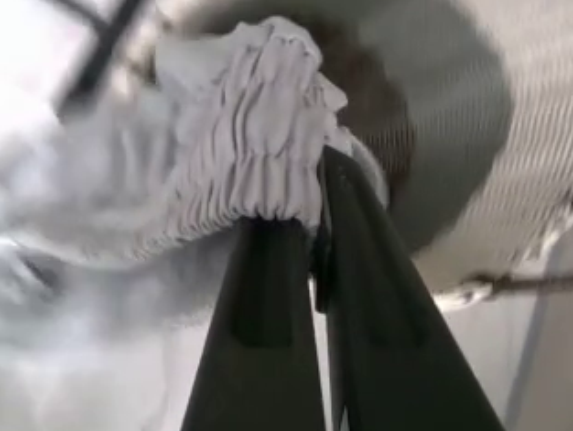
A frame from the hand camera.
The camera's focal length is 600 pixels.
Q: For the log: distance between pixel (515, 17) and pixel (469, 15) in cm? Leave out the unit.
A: 4.9
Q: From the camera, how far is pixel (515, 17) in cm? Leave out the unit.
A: 63.5
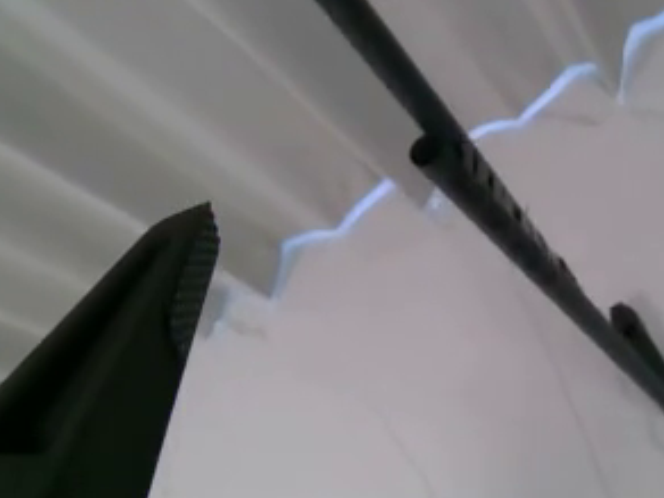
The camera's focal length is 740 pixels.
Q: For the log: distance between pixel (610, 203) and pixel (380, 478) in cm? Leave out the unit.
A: 59.4
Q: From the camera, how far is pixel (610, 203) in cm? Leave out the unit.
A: 118.6
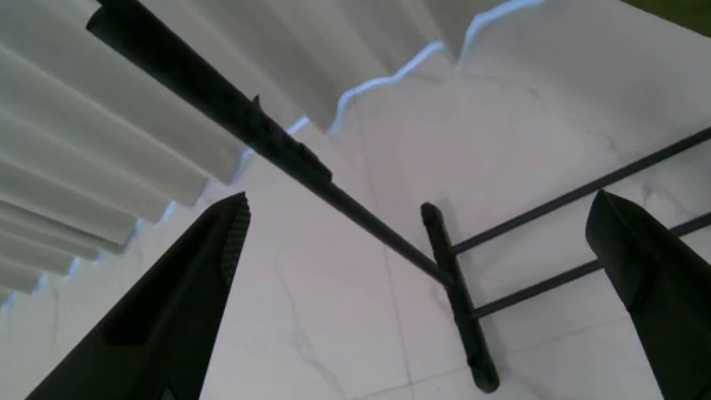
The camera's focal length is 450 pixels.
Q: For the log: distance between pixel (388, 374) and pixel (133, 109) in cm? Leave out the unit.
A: 92.4
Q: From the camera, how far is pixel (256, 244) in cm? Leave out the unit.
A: 126.9
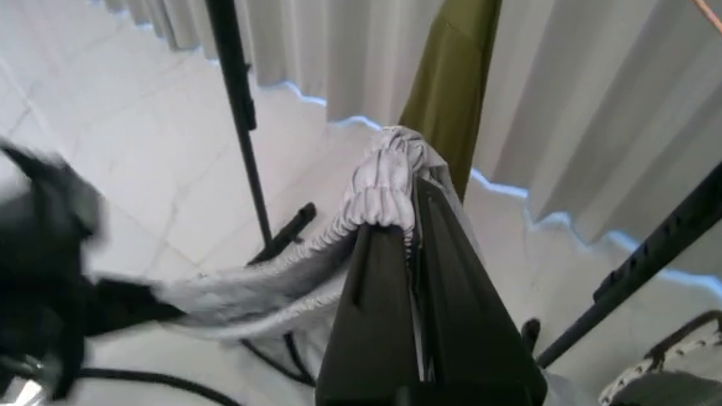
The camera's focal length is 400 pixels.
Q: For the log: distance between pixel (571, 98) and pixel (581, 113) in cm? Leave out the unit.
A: 4.9
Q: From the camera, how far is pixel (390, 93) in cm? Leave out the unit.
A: 139.7
